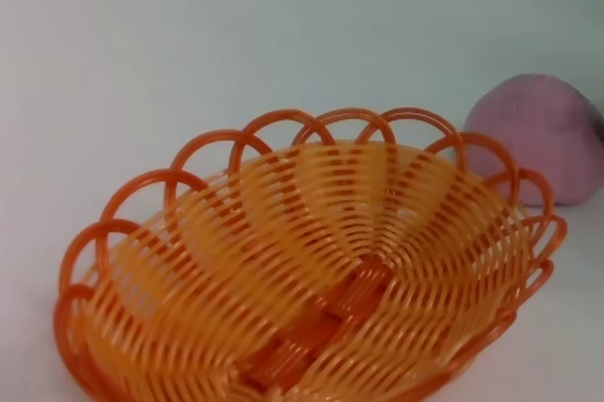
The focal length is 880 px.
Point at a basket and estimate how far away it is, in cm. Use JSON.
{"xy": [328, 277], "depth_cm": 29.6}
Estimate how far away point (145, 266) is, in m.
0.26
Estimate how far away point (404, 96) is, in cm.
44.2
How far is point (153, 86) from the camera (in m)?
0.41
